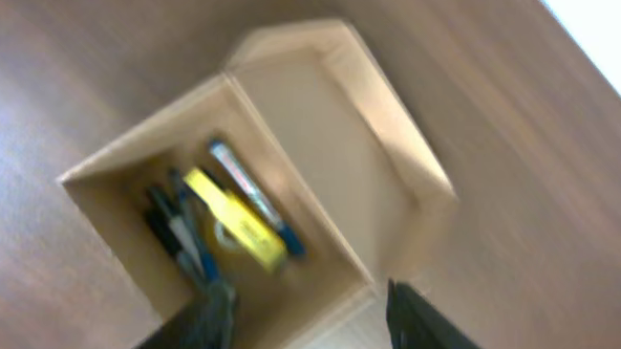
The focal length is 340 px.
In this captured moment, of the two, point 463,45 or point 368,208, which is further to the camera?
point 463,45

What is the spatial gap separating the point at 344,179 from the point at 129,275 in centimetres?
16.8

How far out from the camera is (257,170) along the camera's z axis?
1.087ft

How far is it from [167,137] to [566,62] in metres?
0.432

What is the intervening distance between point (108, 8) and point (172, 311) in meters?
0.277

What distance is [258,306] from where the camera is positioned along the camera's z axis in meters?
0.328

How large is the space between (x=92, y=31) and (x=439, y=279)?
0.419 meters

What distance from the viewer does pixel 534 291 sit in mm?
377

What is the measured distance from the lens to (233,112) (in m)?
0.328

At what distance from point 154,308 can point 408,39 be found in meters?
0.335

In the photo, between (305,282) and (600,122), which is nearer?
(305,282)

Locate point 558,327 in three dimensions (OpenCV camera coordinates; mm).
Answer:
(280, 173, 381)

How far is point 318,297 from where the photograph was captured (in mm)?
295

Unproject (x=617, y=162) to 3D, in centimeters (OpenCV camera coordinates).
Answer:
(35.6, -1.3, 39.0)

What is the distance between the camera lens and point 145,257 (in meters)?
0.263

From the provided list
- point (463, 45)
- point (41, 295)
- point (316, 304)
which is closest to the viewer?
point (316, 304)

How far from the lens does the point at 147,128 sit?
234 mm

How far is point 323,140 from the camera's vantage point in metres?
0.278

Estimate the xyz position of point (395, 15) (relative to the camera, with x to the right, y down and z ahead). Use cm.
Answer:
(8.9, -16.6, 35.2)

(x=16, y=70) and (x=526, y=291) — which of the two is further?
(x=526, y=291)

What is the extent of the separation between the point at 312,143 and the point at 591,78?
35.2 centimetres

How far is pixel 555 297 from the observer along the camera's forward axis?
38.0cm

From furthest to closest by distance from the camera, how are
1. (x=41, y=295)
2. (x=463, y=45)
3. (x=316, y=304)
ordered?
(x=463, y=45) → (x=41, y=295) → (x=316, y=304)
